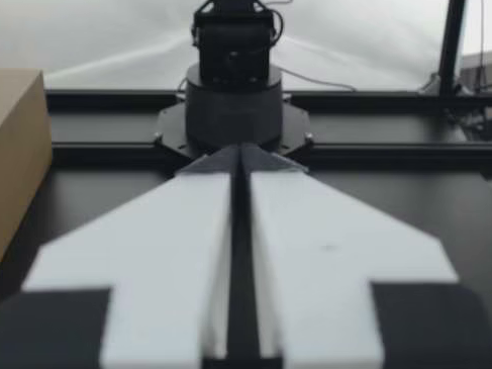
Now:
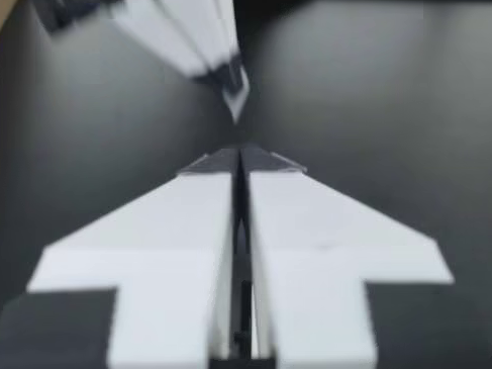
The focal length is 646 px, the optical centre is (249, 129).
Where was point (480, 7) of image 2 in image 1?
[460, 178]
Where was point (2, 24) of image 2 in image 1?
[28, 206]
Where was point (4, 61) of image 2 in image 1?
[29, 240]
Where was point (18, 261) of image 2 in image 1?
out of view
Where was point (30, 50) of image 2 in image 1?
[53, 229]
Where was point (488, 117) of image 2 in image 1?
[472, 284]
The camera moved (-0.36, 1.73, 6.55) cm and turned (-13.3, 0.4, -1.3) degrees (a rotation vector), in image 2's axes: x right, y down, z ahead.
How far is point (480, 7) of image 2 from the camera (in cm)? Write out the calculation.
Match in image 1: (460, 178)
Lens distortion: small
Corrected for the turn = (460, 178) rotated by (13.3, -0.4, 1.3) degrees = (457, 32)
Shift in y = 32 - 7 = 25 px
Pixels from centre = 32 - 129 = -97 px
Depth = (focal length * move down - pixels from centre * move ahead) / shift = (646 * 1.73 - (-97) * 6.55) / 25 = (1117.58 - (-635.35)) / 25 = 1752.93 / 25 = 70.1 cm
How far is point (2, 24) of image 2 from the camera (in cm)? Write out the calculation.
Match in image 1: (28, 206)
Lens distortion: small
Corrected for the turn = (28, 206) rotated by (13.3, -0.4, 1.3) degrees = (23, 50)
Shift in y = 50 - 24 = 26 px
Pixels from centre = 50 - 129 = -79 px
Depth = (focal length * move down - pixels from centre * move ahead) / shift = (646 * 1.73 - (-79) * 6.55) / 26 = (1117.58 - (-517.45)) / 26 = 1635.03 / 26 = 62.9 cm
